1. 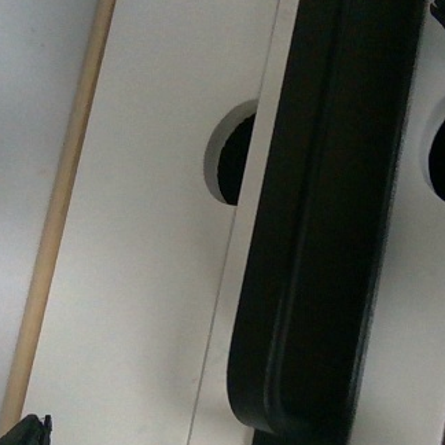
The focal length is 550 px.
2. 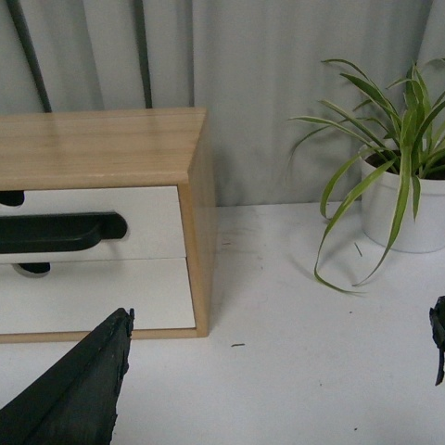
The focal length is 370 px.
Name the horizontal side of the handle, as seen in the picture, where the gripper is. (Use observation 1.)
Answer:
Left.
